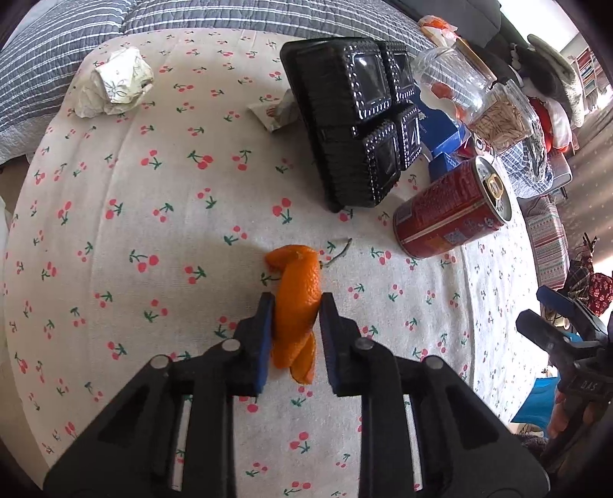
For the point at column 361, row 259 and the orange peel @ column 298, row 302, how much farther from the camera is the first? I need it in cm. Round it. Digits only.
5
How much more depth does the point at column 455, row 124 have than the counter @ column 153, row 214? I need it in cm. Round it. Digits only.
7
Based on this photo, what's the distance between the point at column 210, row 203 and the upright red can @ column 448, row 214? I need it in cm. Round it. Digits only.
15
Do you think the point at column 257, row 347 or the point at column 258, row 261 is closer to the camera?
point at column 257, row 347
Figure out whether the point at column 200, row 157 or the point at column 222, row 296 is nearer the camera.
point at column 222, row 296
